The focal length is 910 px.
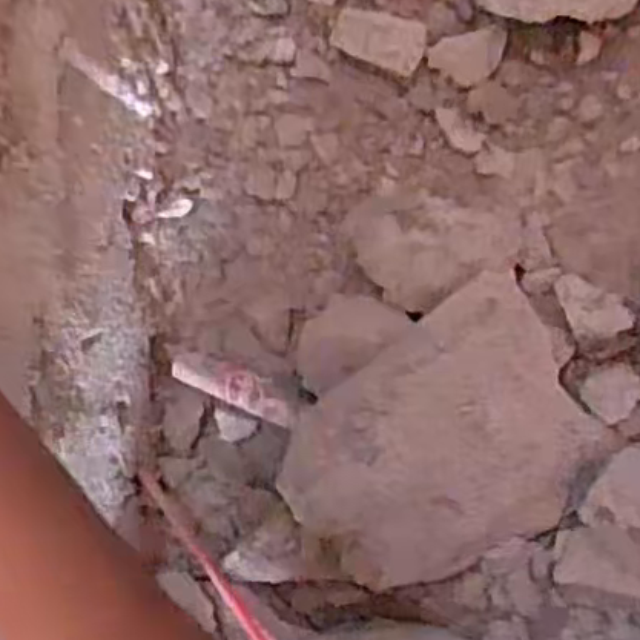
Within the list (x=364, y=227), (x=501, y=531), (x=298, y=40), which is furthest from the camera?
(x=298, y=40)

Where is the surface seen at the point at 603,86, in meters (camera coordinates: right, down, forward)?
(0.192, -0.155, 0.616)

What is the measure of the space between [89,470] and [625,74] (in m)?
0.435

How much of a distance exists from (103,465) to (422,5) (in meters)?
0.381

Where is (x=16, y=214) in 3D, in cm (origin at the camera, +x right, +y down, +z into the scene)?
(-16.1, -5.4, 53.2)

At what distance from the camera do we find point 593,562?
527 millimetres

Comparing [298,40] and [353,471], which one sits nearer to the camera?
[353,471]

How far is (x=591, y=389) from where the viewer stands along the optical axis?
56.1 centimetres

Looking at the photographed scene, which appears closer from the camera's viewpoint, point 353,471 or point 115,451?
point 353,471

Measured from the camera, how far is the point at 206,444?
0.661 m

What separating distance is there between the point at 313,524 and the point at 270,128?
0.945ft

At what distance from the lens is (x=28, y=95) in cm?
54.1

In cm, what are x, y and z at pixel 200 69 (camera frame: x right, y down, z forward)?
(-8.1, -17.5, 69.8)

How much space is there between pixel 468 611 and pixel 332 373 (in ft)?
0.586

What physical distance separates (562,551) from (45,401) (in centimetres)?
32.0

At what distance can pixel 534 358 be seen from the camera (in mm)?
549

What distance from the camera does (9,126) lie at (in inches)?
20.78

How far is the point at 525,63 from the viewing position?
2.059ft

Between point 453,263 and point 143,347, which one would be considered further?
point 143,347

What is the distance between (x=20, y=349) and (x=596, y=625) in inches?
15.01

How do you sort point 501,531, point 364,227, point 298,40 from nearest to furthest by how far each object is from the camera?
point 501,531 < point 364,227 < point 298,40

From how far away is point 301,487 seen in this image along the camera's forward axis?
22.47 inches

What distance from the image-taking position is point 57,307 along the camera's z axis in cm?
56.4
